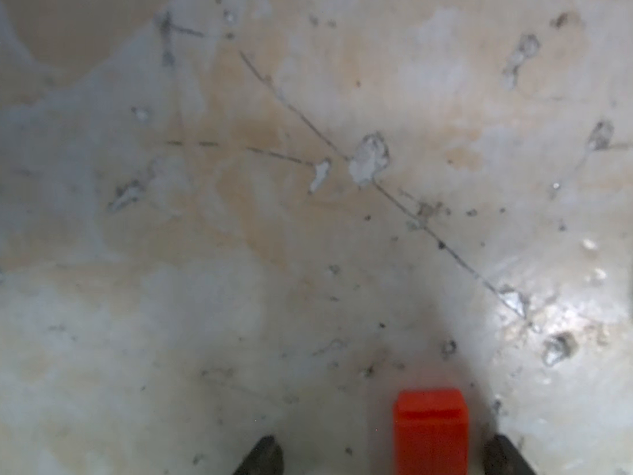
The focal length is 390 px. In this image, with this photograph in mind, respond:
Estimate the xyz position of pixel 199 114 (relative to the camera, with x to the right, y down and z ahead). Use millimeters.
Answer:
(-22, -23, 82)

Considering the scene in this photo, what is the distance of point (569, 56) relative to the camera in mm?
64

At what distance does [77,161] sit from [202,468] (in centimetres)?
7.4

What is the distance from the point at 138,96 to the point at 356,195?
4.6 cm

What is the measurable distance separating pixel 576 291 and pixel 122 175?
9.8 cm

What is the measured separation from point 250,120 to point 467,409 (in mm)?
74

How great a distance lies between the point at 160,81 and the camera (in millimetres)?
82

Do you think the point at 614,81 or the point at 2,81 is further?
the point at 2,81

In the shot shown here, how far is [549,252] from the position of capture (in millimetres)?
74

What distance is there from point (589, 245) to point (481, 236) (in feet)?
0.076

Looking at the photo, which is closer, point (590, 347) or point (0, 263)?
point (590, 347)

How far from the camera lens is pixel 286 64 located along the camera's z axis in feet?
0.249

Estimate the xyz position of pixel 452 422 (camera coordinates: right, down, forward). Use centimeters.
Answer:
(3.0, 3.8, 8.1)

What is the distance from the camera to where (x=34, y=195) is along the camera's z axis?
94 millimetres

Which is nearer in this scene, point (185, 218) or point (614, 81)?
point (614, 81)

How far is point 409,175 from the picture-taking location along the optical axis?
0.250 feet

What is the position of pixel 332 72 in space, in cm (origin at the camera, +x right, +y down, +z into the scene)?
(0.4, -3.0, 7.4)

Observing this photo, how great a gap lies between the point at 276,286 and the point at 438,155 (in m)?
0.044

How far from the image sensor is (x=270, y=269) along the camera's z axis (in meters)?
0.088

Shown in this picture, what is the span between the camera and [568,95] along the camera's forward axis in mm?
65

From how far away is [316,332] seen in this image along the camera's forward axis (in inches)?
3.54
